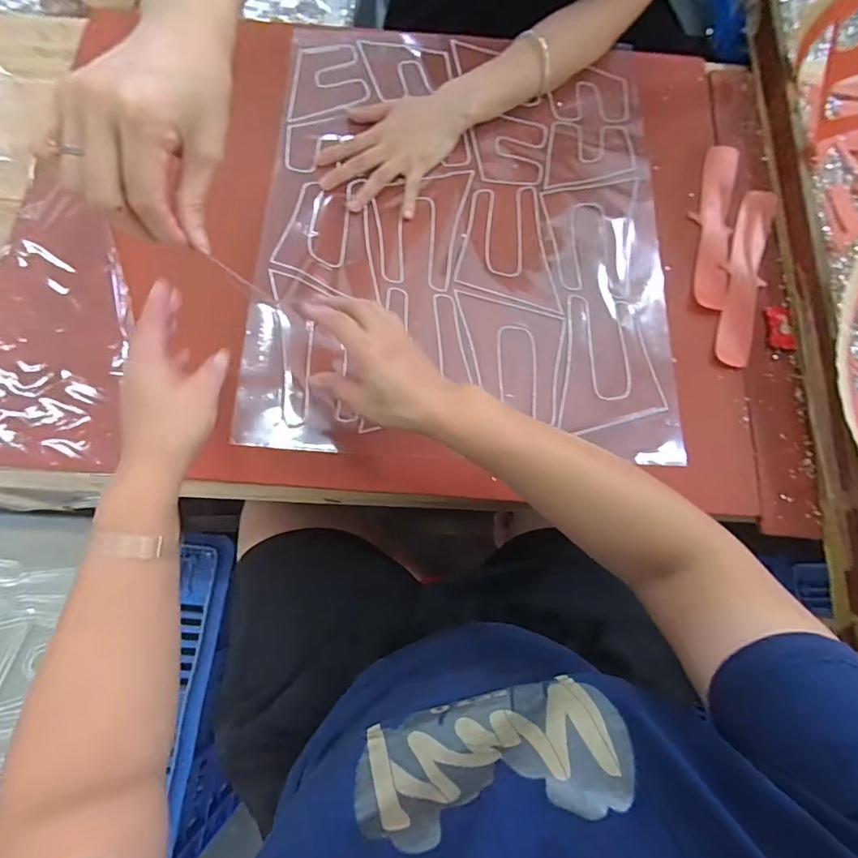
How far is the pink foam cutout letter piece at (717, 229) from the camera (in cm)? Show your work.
Edges: (718, 145), (702, 307)
Physical span ≈ 18.9 cm
Span in the image = √((718 - 702)² + (307 - 145)²) = 163 px
Focal length ≈ 480 px
Depth = focal length × physical span / span in the image = 480 × 18.9 / 163 = 55.7 cm
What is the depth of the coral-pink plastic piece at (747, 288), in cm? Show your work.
Edges: (759, 191), (728, 367)
Physical span ≈ 19.9 cm
Span in the image = √((759 - 728)² + (367 - 191)²) = 179 px
Depth = focal length × physical span / span in the image = 480 × 19.9 / 179 = 53.4 cm
